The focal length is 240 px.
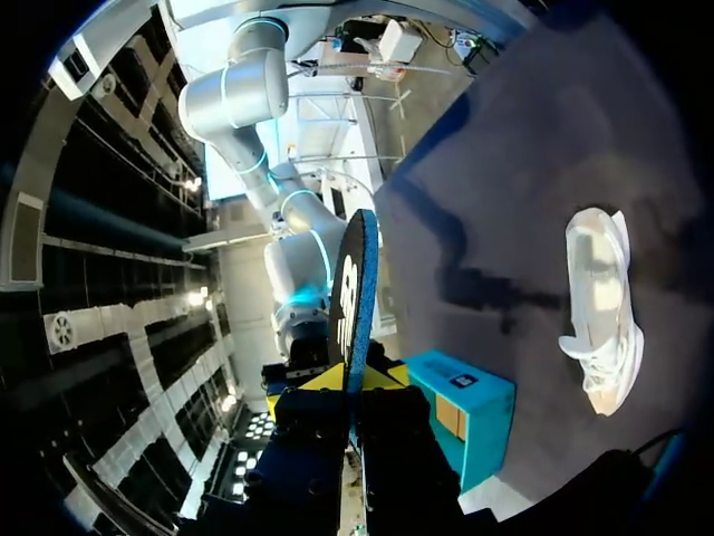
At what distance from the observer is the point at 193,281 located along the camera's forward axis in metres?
6.133

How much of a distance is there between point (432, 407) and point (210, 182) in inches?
82.23

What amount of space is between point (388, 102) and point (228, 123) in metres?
2.518

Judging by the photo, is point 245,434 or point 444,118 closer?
point 444,118

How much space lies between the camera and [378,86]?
219.7 centimetres

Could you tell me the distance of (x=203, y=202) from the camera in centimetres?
632.6

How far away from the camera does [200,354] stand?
582.2cm

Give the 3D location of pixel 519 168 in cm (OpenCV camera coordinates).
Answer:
(29.2, -18.8, 31.4)

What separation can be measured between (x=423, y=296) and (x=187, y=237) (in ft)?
24.377

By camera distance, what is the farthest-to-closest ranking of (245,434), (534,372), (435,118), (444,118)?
(245,434) > (435,118) > (444,118) > (534,372)

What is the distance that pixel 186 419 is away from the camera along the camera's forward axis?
421.8 cm

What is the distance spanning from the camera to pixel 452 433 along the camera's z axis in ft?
2.001

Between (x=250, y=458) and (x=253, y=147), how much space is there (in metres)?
8.868

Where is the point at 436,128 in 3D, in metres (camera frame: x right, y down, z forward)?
(0.214, -0.379, 0.508)

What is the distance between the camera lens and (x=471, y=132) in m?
0.398

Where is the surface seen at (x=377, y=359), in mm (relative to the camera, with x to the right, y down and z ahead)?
(24, 90, 239)

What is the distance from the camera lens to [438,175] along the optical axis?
1.822 ft

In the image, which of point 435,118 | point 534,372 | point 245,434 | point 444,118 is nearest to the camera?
point 534,372

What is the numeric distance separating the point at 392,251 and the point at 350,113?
283.6 centimetres

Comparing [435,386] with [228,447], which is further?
[228,447]

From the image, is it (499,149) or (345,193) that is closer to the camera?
(499,149)

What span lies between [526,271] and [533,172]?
0.180 meters

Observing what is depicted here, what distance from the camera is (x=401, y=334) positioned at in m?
0.984
